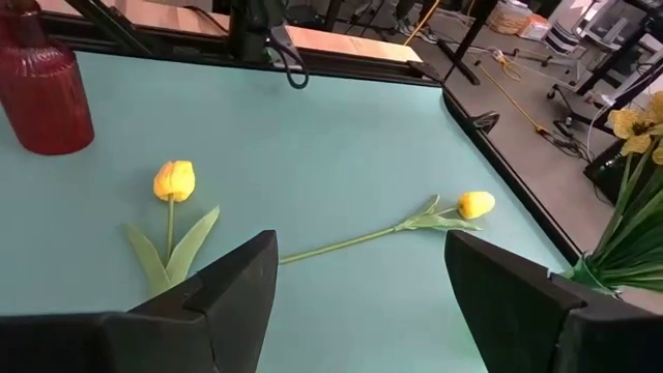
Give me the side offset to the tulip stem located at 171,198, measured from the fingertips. Probably 0.160 m to the left.
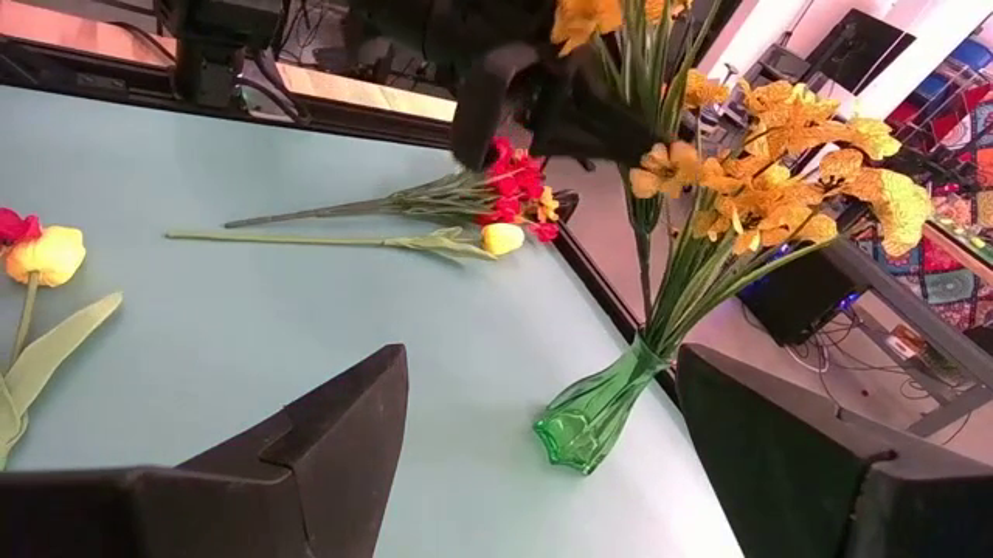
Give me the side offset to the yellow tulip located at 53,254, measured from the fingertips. Probably 0.285 m to the left.
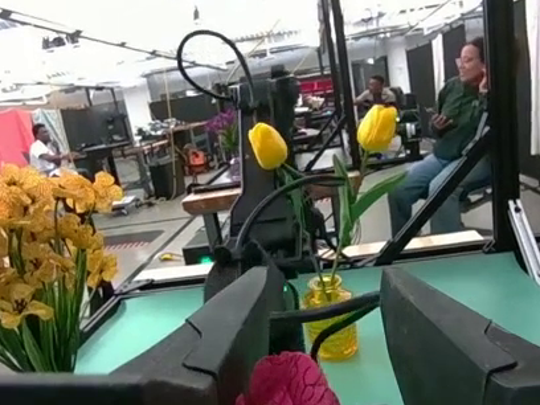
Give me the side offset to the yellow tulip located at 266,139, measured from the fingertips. Probably 0.035 m to the left.
